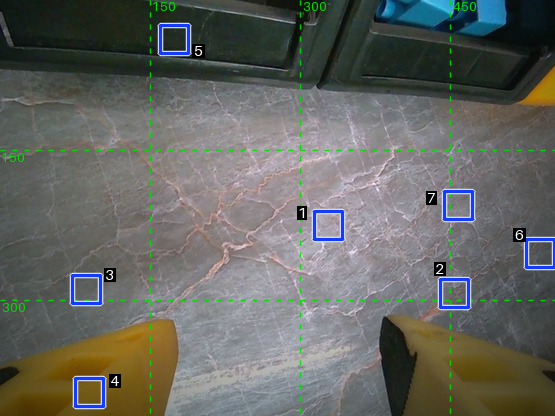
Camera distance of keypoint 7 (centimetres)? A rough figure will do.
20 cm

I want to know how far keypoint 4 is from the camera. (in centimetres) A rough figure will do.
6 cm

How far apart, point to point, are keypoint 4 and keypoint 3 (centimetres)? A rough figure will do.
9 cm

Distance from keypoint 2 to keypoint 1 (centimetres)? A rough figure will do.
10 cm

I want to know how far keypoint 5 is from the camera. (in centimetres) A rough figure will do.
11 cm

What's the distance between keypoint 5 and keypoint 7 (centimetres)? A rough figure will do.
18 cm

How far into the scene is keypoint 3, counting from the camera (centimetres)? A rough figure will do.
14 cm

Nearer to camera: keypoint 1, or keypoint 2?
keypoint 1

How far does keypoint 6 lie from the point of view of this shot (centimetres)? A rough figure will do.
23 cm

